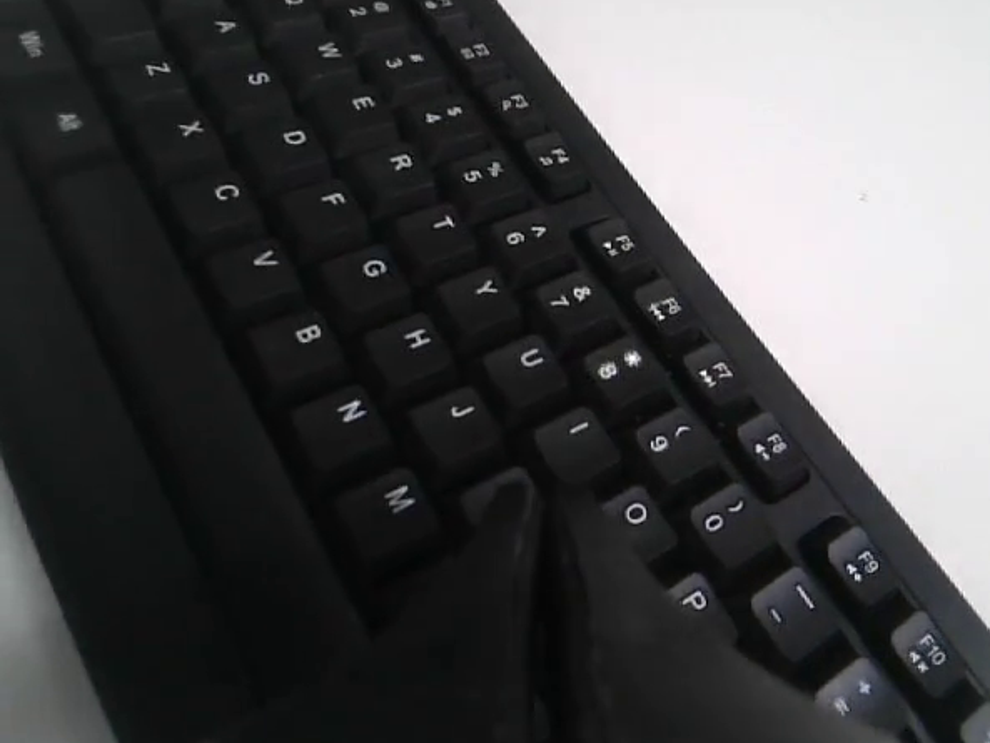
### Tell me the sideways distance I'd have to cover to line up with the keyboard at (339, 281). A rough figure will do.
left: 4 cm

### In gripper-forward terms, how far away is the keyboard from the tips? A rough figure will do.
6 cm

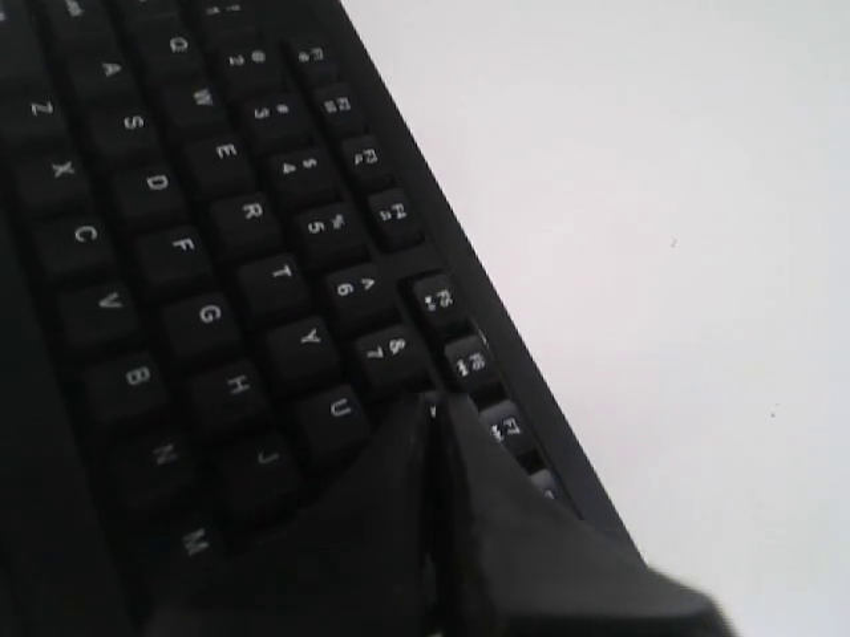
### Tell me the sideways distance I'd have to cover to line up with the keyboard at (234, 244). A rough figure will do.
left: 5 cm

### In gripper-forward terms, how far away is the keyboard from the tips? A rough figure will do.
6 cm

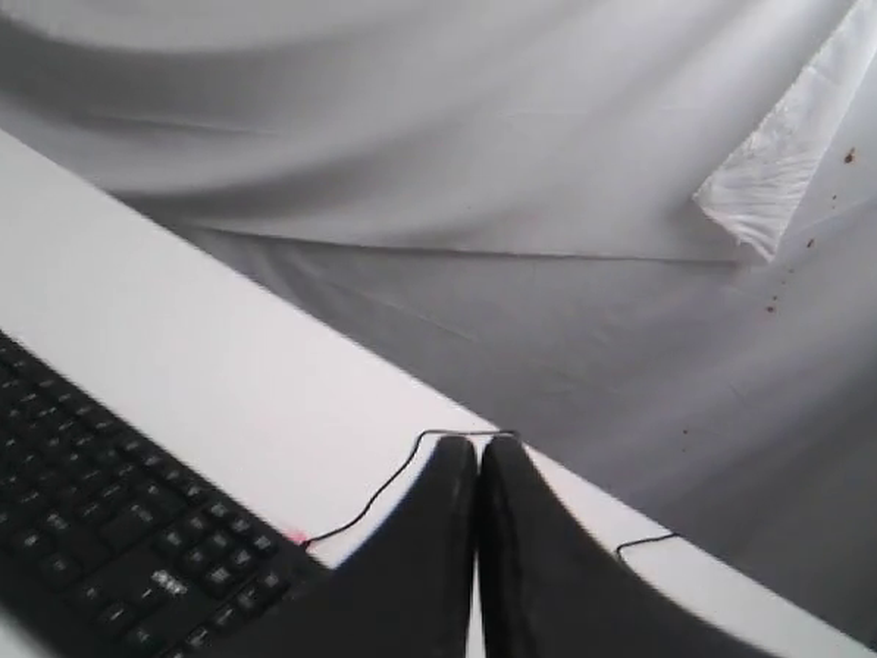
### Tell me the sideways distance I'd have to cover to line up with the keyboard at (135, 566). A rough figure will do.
left: 19 cm

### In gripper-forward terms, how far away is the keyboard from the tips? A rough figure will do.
25 cm

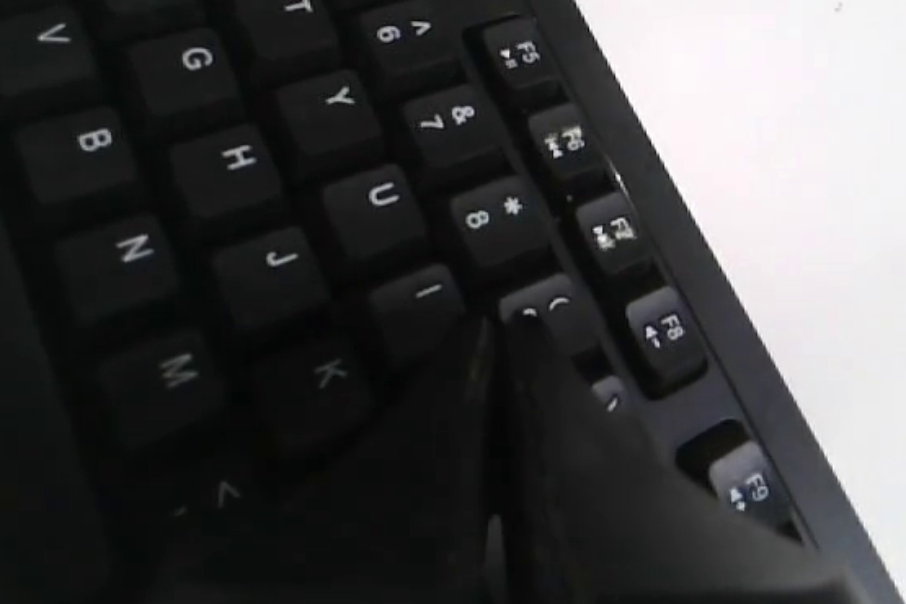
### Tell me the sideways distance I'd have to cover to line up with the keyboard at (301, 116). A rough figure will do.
left: 3 cm

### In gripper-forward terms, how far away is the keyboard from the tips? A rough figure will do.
3 cm

